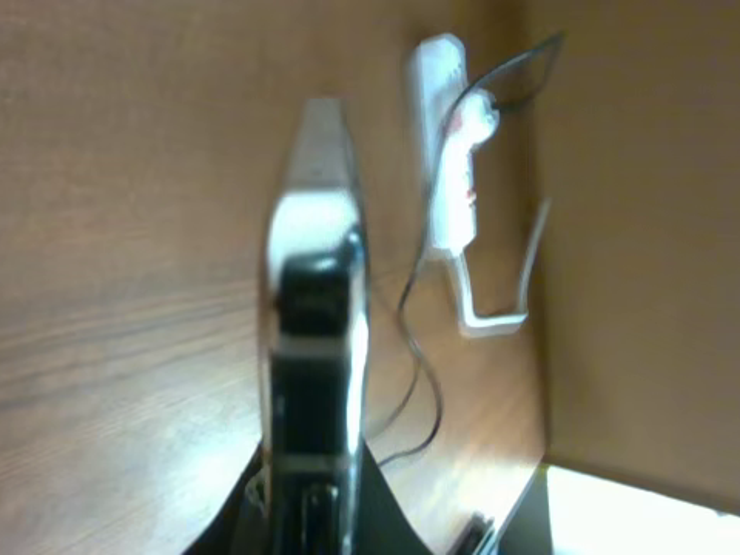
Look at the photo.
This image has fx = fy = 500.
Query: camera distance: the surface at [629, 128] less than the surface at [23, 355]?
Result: no
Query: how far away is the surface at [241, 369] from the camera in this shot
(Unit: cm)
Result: 30.3
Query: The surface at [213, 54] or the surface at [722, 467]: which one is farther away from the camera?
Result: surface at [722, 467]
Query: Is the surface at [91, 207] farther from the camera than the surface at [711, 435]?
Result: no
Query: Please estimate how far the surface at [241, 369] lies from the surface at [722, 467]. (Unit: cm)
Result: 71.9
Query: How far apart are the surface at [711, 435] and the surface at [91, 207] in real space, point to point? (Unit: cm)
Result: 80.9
